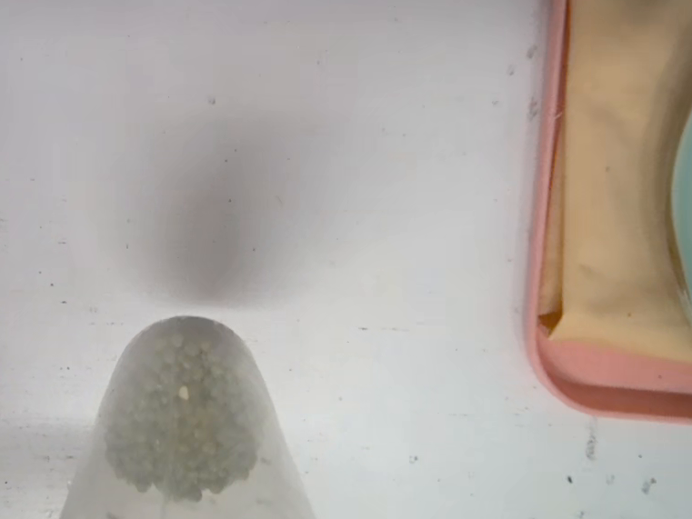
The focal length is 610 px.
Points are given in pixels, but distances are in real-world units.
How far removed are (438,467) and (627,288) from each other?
0.363ft

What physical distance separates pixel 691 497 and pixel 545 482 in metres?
0.068

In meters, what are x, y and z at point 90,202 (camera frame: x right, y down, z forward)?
(-0.124, -0.027, 0.281)

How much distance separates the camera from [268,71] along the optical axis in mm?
302

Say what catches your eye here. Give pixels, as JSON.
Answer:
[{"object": "mung beans", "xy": [182, 426]}]

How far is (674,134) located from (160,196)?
231 mm

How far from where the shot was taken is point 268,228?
298 mm

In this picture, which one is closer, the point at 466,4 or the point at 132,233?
the point at 132,233

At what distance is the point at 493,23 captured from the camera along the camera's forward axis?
325mm

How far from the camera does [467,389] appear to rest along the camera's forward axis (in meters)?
0.315

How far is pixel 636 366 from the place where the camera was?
1.064ft

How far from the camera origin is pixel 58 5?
0.282 m

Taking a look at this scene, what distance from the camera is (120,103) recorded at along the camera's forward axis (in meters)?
0.286

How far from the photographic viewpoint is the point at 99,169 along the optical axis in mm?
282

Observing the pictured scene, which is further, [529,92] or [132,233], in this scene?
[529,92]

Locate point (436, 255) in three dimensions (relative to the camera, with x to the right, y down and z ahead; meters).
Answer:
(0.039, 0.000, 0.314)

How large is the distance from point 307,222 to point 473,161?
8.2cm
